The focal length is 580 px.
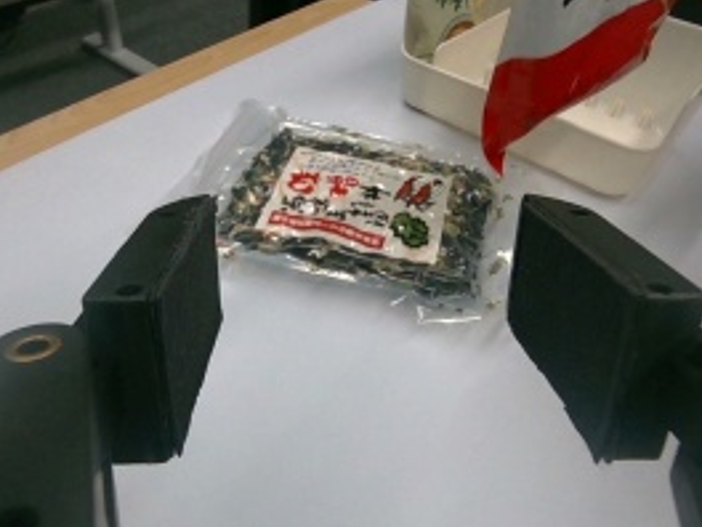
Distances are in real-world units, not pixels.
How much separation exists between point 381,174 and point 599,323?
1.148 ft

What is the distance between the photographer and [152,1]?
7.358 feet

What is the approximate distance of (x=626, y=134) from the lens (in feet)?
1.69

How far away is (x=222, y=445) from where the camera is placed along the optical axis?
11.13 inches

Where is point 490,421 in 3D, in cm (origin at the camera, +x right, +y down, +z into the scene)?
(7.3, 8.4, 30.7)

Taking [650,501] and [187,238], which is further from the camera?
[650,501]

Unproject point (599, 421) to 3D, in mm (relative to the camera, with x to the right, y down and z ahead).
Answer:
(36, 23, 85)

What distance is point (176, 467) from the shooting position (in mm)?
273

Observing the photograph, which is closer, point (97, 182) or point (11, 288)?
point (11, 288)

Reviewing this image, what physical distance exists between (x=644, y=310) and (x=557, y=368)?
2.3cm

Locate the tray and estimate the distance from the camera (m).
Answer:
(684, 73), 0.490 m

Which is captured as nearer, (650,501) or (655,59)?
(650,501)

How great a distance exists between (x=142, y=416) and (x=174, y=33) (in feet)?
7.36

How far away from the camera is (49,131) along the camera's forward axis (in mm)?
480

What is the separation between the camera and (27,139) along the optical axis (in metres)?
0.47

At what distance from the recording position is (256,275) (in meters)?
0.36

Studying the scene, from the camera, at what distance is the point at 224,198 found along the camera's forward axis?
39.6cm

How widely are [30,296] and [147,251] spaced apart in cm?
30.2
